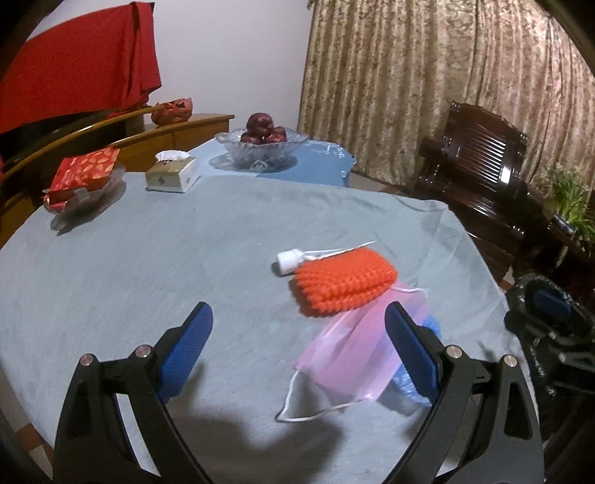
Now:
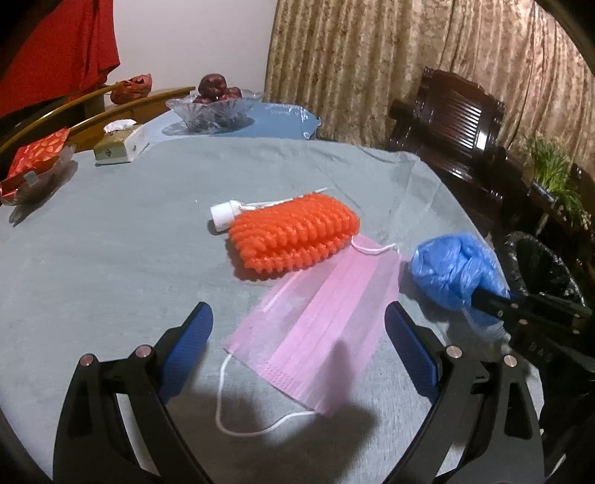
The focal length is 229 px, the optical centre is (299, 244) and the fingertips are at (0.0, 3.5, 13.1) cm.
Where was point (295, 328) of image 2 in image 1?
[346, 351]
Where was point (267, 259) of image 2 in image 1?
[329, 302]
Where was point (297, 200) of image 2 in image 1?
[349, 254]
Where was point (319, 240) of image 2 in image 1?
[368, 288]
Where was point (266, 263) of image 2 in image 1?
[328, 305]
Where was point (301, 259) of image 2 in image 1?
[353, 302]
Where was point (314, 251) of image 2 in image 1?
[363, 296]
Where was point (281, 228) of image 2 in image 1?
[341, 280]
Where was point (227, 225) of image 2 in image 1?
[291, 269]
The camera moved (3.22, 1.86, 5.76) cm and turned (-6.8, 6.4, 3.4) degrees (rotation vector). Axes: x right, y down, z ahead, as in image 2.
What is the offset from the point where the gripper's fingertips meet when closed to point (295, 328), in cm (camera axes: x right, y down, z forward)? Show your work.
Same point in image 1: (346, 351)
Lens distortion: too large to triangulate
Depth by eye ≈ 16.2 cm
Right of the camera ≈ -0.3 cm
Down from the camera ≈ 6.2 cm
From the fingertips = (right, down, depth) − fingertips = (-0.3, 6.2, 16.2) − (0.0, 3.5, 13.1) = (-0.3, 2.7, 3.1) cm
Between the fingers? no
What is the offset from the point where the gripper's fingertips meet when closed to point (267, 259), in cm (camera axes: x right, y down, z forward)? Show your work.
Same point in image 1: (329, 302)
Lens distortion: small
Without the rotation = (329, 302) rotated by (6.8, -6.4, -3.4) degrees = (305, 272)
Parallax in x = 305 − 267 = 38 px
Pixels from centre = 305 − 299 = 6 px
Depth = (focal length × move right − pixels from centre × move ahead) ÷ parallax = (229 × 3.22 − 6 × 5.76) ÷ 38 = (737.38 − 34.56) ÷ 38 = 702.82 ÷ 38 = 18.5 cm
Right of the camera = (x − centre x) × depth ÷ focal length = (267 − 299) × 18.5 ÷ 229 = -2.6 cm
Down from the camera = (y − centre y) × depth ÷ focal length = (259 − 244) × 18.5 ÷ 229 = 1.2 cm
From the fingertips = (right, down, depth) − fingertips = (-2.6, 1.2, 18.5) − (0.0, 3.5, 13.1) = (-2.6, -2.3, 5.4) cm
Between the fingers? no
